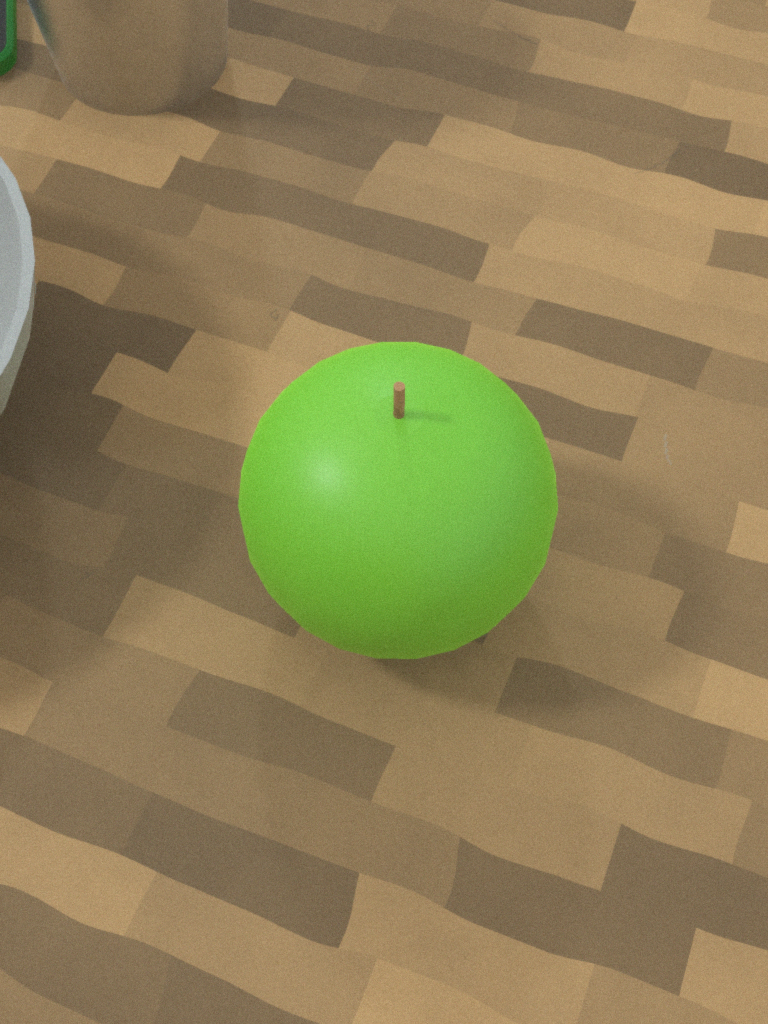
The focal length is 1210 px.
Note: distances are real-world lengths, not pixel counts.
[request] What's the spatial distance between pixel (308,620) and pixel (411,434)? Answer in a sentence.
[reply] In the real scene, pixel (308,620) and pixel (411,434) are separated by 5.1 centimetres, point to point.
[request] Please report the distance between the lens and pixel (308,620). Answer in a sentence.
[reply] Pixel (308,620) has a depth from the camera of 28.0 centimetres.
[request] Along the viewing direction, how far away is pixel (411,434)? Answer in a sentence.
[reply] Pixel (411,434) sits 26.3 centimetres from the camera.
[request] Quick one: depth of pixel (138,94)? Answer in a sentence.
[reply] Relative to the camera, pixel (138,94) sits at a depth of 41.1 centimetres.
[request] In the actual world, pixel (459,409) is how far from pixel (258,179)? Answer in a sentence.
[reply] The direct distance between pixel (459,409) and pixel (258,179) works out to 17.2 centimetres.
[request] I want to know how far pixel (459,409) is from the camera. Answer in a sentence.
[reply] In this image, the depth of pixel (459,409) is roughly 26.8 centimetres.
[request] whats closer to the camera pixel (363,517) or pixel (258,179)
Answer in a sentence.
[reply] For pixel (363,517) versus pixel (258,179), closer to the camera is pixel (363,517).
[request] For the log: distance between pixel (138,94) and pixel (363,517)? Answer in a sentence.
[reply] In the real scene, pixel (138,94) and pixel (363,517) are separated by 22.3 centimetres, point to point.
